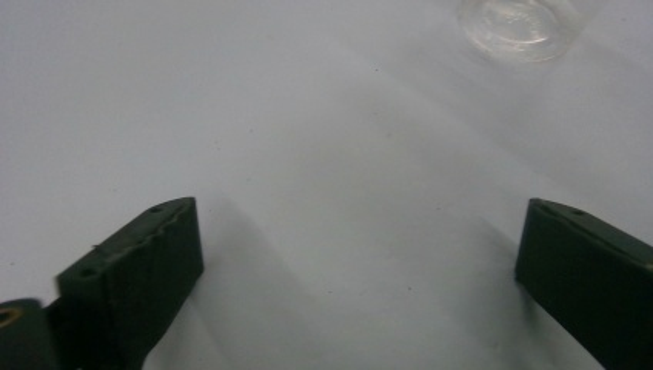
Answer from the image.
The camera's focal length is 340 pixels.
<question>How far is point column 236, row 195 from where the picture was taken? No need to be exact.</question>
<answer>About 11 cm.</answer>
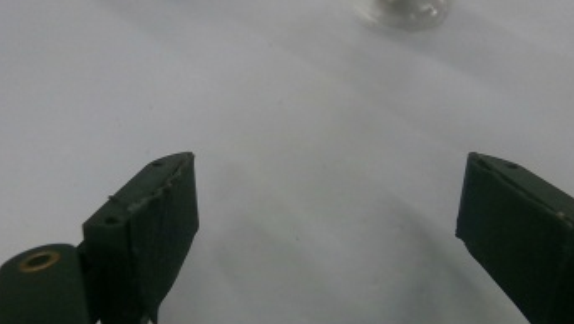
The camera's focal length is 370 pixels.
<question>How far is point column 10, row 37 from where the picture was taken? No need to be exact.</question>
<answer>About 16 cm.</answer>
